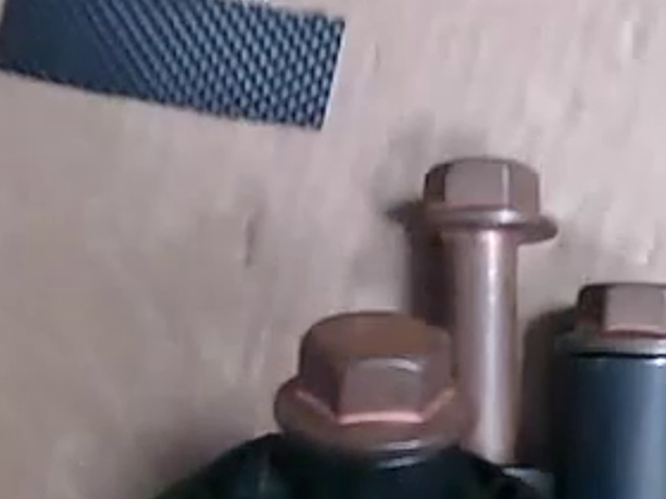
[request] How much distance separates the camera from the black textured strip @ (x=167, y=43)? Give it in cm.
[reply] Roughly 16.3 cm
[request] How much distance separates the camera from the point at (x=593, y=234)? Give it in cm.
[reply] Roughly 15.4 cm
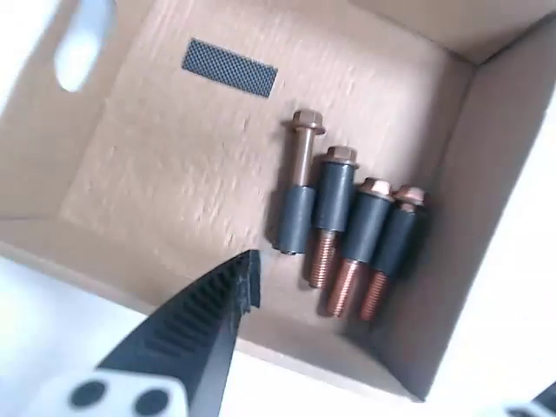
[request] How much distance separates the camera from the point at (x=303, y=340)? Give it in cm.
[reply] Roughly 17.1 cm
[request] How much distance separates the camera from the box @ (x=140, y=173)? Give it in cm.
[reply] Roughly 20.6 cm
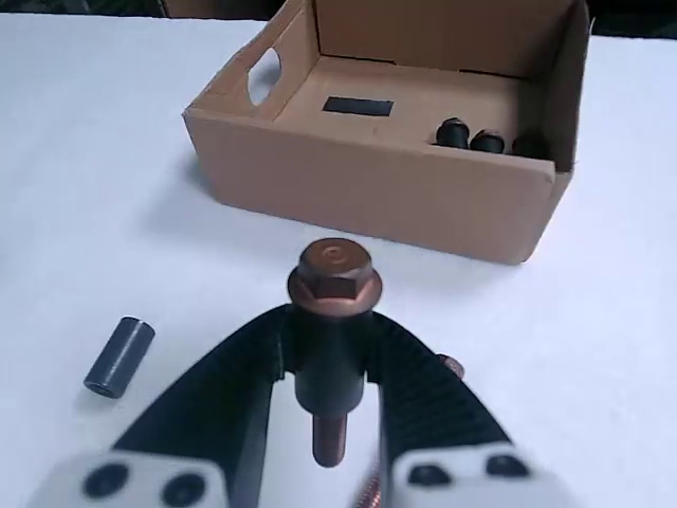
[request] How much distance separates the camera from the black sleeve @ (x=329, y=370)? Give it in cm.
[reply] Roughly 12.1 cm
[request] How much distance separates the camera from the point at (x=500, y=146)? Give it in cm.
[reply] Roughly 28.5 cm
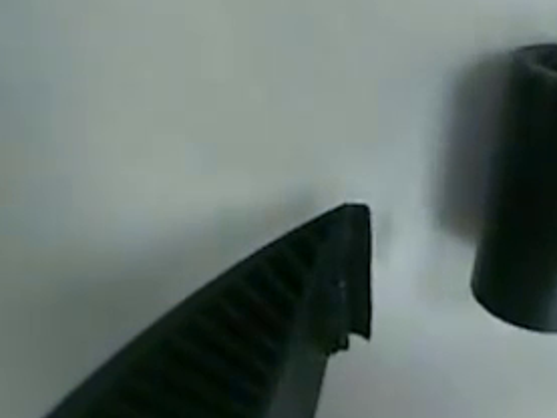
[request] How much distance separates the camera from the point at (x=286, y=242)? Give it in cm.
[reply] Roughly 12.0 cm
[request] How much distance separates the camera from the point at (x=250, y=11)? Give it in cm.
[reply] Roughly 11.8 cm
